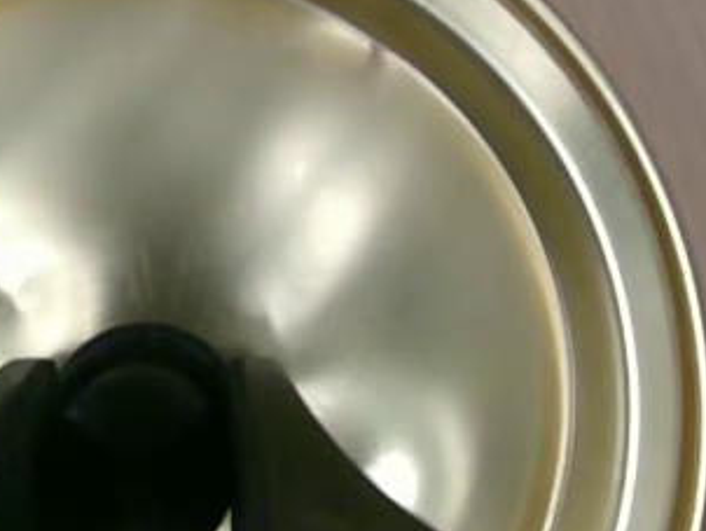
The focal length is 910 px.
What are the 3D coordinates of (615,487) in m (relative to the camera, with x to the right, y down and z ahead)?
(0.041, 0.035, 0.156)

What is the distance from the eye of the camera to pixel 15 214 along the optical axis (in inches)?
5.67

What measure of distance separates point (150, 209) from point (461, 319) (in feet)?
0.182

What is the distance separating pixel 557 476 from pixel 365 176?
60 millimetres

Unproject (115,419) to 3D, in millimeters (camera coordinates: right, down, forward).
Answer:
(-30, 19, 114)

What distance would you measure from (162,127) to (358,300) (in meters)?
0.044

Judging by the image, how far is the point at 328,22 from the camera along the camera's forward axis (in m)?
0.148

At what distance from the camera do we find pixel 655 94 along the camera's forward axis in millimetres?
218

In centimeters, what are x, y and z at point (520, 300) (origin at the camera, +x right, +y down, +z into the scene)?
(2.8, 0.5, 15.9)

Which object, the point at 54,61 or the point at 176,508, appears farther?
the point at 54,61

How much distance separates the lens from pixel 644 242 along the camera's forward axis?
0.152 m

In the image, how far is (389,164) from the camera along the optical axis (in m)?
0.154

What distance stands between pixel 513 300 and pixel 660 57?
0.300 ft

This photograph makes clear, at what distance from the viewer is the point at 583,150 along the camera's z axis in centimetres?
14.9

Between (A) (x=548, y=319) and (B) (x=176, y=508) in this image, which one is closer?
(B) (x=176, y=508)

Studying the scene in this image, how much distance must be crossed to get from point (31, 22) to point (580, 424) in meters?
0.112

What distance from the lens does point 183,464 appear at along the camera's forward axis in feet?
0.381

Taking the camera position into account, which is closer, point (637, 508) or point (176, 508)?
point (176, 508)

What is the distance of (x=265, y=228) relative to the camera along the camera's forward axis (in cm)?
15.2

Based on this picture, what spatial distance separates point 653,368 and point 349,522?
0.091 m

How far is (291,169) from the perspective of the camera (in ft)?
0.496
